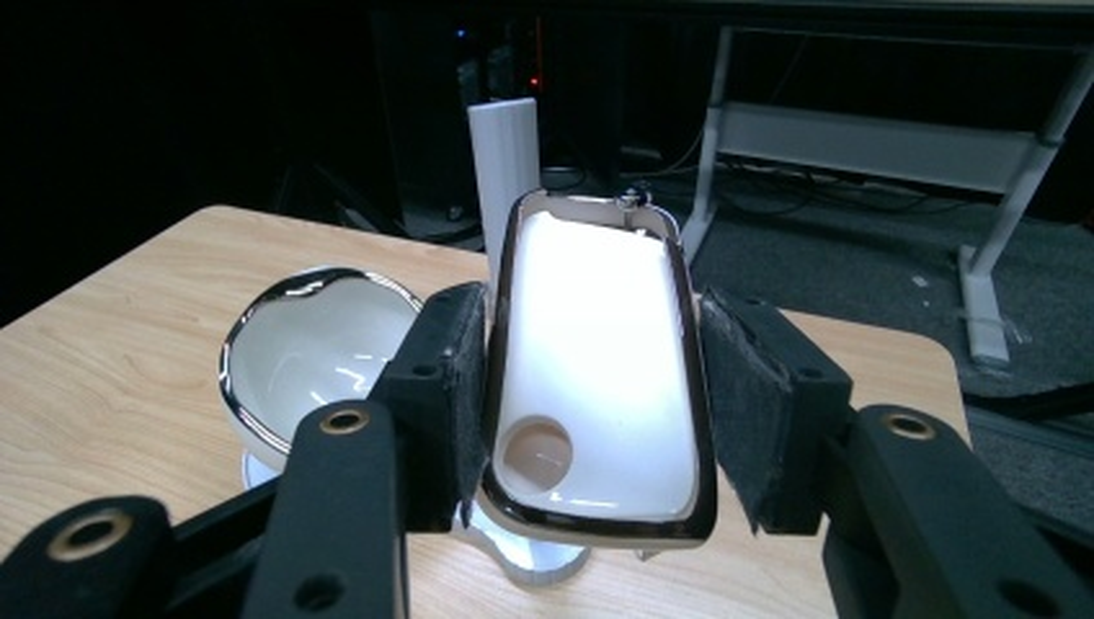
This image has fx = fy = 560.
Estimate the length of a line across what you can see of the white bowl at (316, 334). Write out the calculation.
True span ≈ 11.8 cm
Edge pixels: (233, 425), (382, 276)
Apparent span = √((382 − 233)² + (425 − 276)²) = 211 px
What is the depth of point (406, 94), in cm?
155.6
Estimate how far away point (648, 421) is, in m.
0.08
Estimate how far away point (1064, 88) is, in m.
1.20
